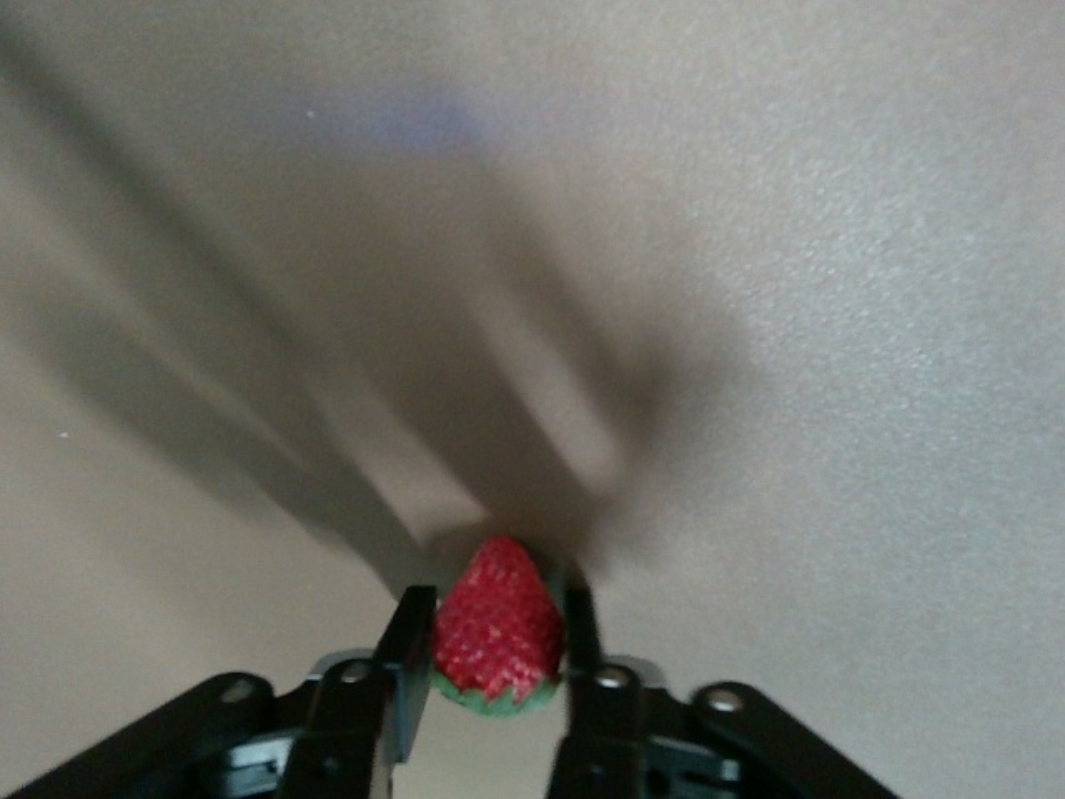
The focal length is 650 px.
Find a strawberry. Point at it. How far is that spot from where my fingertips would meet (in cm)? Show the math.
Where the fingertips would meet: at (497, 650), depth ≈ 16.4 cm
Strawberry: at (498, 630), depth ≈ 13.5 cm
Forward = object depth - fingertip depth = 13.5 - 16.4 = -2.9 cm
Right of the fingertips ≈ 0.2 cm
Down from the fingertips ≈ -1.5 cm
Total distance = sqrt(forward^2 + right^2 + down^2) = sqrt((-2.9)^2 + 0.2^2 + (-1.5)^2) = 3.3 cm
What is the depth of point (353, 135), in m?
0.102
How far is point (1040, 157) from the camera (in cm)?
9.3
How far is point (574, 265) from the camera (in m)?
0.110
